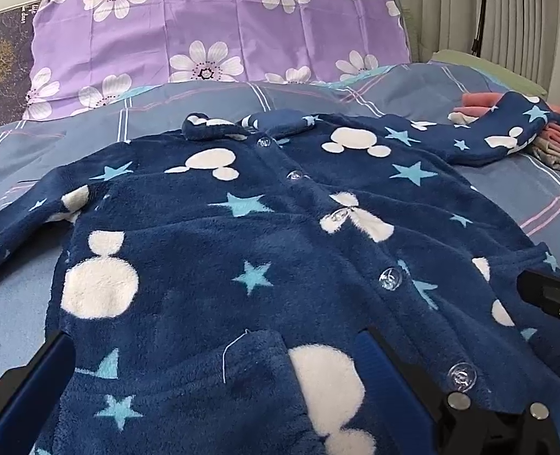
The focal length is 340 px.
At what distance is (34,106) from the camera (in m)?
0.78

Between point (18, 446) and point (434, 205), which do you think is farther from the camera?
point (434, 205)

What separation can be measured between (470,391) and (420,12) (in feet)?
5.80

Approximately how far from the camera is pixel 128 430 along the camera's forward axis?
0.14 metres

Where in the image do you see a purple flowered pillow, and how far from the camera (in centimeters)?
[221, 30], 98.3 centimeters

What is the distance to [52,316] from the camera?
0.18 m

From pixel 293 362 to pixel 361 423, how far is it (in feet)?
0.18

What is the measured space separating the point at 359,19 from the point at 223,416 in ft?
4.59

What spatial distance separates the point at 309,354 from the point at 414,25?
1658mm

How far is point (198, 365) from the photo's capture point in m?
0.17

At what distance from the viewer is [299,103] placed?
756 millimetres

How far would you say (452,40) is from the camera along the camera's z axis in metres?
1.23

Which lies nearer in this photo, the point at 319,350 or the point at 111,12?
the point at 319,350

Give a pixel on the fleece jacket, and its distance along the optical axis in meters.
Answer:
(248, 274), 0.226 meters

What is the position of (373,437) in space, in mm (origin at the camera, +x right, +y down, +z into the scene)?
(53, 105, 142)

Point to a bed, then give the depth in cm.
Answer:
(14, 155), 50.6 cm

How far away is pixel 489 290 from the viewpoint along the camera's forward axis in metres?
0.22

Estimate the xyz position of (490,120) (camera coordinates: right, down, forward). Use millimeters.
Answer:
(384, -187, 487)

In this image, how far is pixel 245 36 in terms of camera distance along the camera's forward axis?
1.01 meters

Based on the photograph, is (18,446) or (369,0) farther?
(369,0)
